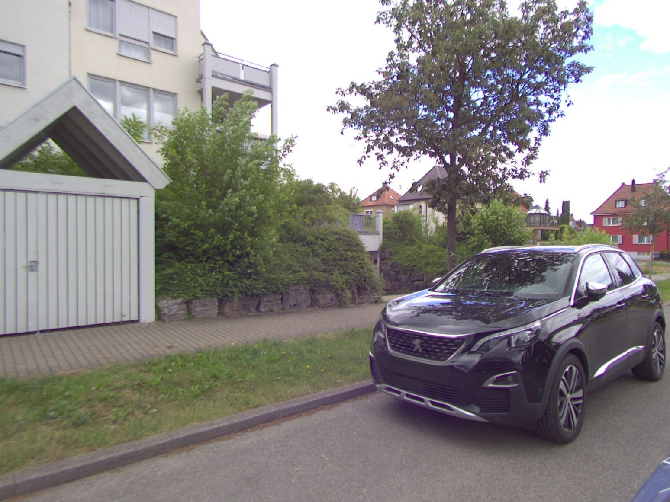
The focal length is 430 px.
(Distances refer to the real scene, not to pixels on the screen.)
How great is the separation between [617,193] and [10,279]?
84.9 metres

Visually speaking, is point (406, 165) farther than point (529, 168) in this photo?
Yes

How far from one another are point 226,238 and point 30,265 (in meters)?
3.27

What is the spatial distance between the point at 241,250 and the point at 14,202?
12.5ft

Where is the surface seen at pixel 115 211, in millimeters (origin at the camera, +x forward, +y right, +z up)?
(7158, -3675, 634)

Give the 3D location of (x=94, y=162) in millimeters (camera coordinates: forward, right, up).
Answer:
(8678, -4889, 1728)

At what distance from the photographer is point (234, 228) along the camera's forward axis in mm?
8564

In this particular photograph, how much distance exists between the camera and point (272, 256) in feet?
32.5

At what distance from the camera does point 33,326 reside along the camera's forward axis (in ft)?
21.1

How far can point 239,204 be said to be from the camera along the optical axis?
8766 mm

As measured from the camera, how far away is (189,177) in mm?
8657

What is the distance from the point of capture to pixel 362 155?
26.5 ft

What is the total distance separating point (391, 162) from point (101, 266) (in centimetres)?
540

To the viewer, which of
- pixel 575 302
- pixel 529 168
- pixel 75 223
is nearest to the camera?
pixel 575 302

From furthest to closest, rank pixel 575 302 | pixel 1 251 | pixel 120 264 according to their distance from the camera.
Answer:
pixel 120 264 → pixel 1 251 → pixel 575 302

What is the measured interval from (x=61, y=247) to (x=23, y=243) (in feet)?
1.59

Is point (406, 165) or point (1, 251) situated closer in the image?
point (1, 251)

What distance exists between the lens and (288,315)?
8719 mm

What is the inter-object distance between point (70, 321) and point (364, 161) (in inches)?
217

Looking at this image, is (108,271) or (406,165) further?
(406,165)

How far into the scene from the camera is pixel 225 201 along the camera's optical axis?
27.6 feet

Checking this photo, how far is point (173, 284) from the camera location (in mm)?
8200

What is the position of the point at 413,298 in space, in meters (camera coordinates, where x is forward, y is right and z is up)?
(4.45, 0.82, -0.47)
